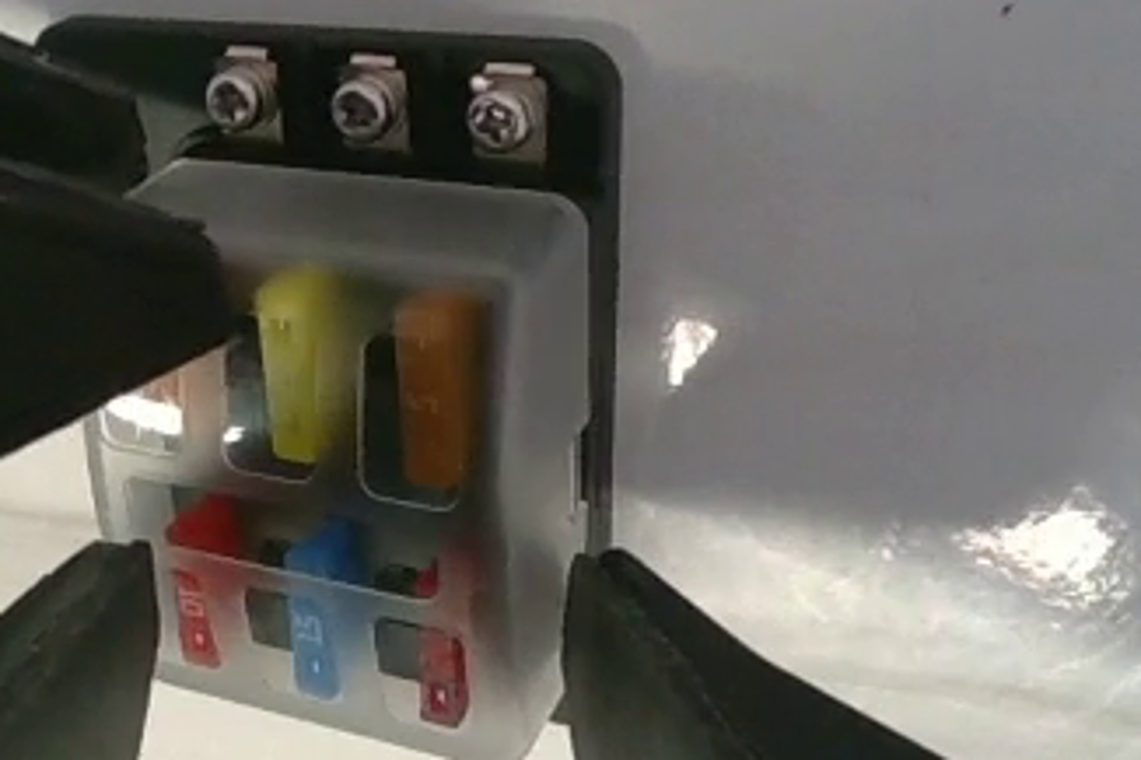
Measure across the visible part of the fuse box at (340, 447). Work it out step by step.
Actual size ~ 5.9 cm
Endpoints: (315, 721), (365, 177)
Size in pixels = sqrt((365 - 315)**2 + (721 - 177)**2) = 546 px
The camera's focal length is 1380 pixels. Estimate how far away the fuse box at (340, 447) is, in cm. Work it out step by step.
Depth = focal length * actual size / size in pixels = 1380 * 5.9 / 546 = 14.9 cm
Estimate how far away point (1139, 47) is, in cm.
11.7
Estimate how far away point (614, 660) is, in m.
0.116
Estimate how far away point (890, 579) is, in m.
0.150
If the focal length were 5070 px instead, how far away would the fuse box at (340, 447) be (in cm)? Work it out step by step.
Depth = focal length * actual size / size in pixels = 5070 * 5.9 / 546 = 54.8 cm
